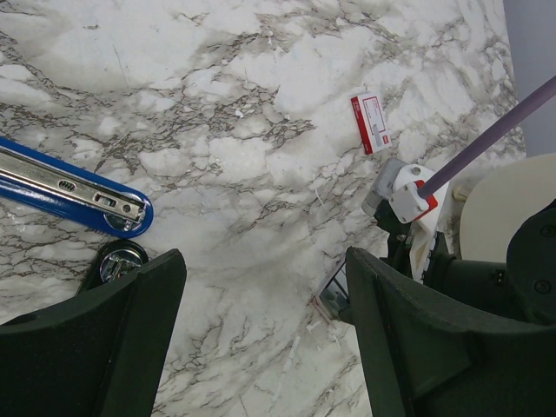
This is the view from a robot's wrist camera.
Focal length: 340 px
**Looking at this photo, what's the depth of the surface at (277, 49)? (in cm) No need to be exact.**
The surface at (277, 49) is at a depth of 34 cm.

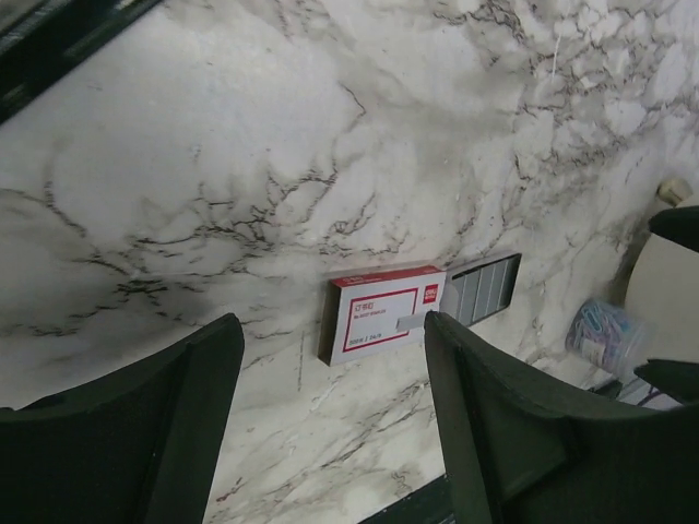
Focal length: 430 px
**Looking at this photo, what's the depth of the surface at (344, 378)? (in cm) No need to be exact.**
The surface at (344, 378) is at a depth of 22 cm.

